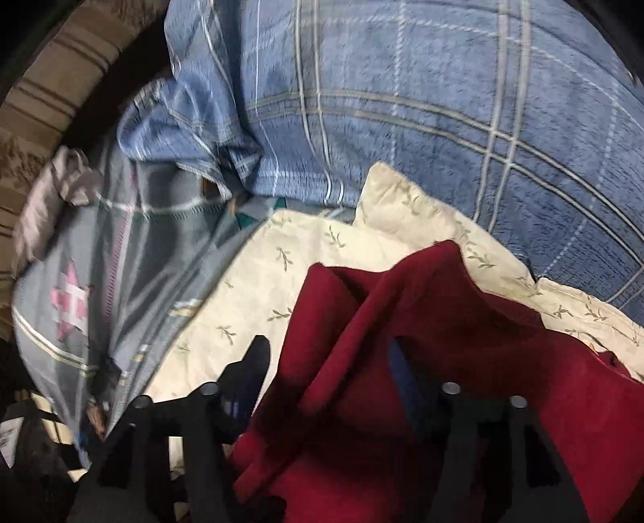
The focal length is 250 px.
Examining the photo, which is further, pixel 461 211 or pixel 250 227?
pixel 250 227

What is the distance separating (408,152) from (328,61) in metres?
0.10

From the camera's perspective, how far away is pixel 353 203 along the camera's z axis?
0.22 m

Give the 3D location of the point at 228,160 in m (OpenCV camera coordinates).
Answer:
(-0.116, -0.137, 0.256)

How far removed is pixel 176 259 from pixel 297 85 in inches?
8.51

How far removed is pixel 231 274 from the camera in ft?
0.69

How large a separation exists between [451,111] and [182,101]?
29.9 cm

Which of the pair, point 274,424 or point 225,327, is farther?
point 225,327

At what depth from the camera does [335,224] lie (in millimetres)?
207

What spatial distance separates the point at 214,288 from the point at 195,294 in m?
0.02

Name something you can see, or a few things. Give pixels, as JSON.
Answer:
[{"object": "red cloth", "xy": [423, 342]}]

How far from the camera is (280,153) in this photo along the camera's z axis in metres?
0.24

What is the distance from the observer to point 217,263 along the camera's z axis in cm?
21.4

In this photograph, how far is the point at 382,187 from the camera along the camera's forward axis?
0.16m

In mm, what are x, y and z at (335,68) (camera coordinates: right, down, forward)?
(6, -157, 139)

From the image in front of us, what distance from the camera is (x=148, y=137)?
210mm

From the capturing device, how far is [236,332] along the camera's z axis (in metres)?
0.17
